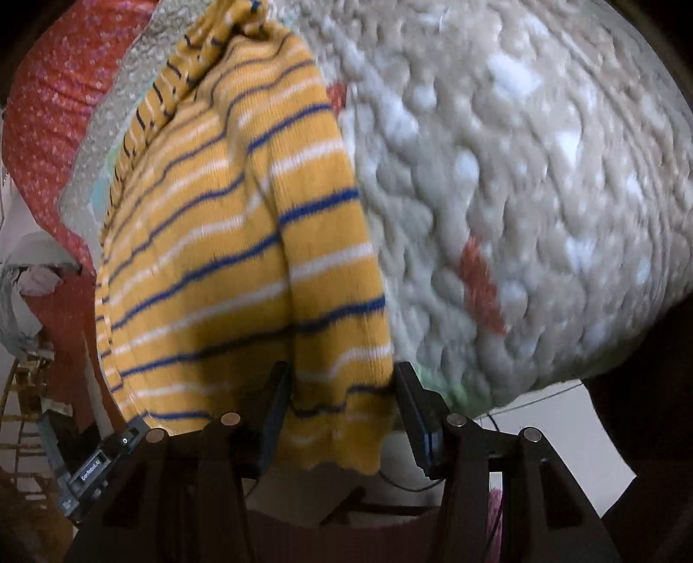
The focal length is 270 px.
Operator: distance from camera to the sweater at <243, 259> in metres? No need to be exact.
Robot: 0.12 metres
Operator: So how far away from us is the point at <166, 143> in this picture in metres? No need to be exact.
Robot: 0.14 metres
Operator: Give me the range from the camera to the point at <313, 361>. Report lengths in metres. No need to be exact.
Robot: 0.11 metres
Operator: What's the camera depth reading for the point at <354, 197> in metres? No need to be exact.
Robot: 0.10 metres
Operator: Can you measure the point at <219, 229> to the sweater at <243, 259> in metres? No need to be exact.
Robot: 0.02 metres
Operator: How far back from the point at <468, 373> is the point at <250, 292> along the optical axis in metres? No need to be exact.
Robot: 0.02 metres
